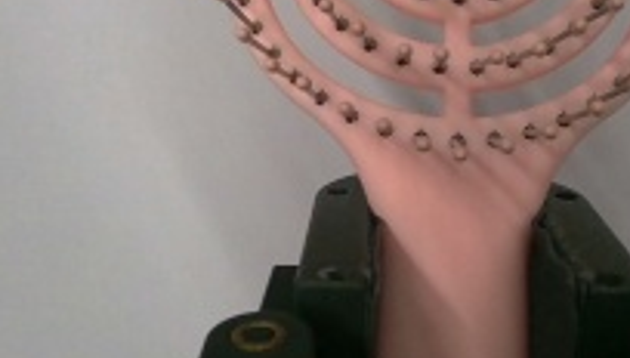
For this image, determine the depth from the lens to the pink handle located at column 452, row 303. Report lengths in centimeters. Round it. 8 centimeters
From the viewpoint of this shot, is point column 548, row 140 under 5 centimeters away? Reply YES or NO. NO
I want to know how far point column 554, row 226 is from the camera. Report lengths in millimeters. 82 millimeters
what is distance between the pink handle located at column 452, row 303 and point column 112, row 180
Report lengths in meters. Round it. 0.10 meters
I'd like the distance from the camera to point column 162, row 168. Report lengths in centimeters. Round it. 16 centimeters
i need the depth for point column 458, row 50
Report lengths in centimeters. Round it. 8 centimeters
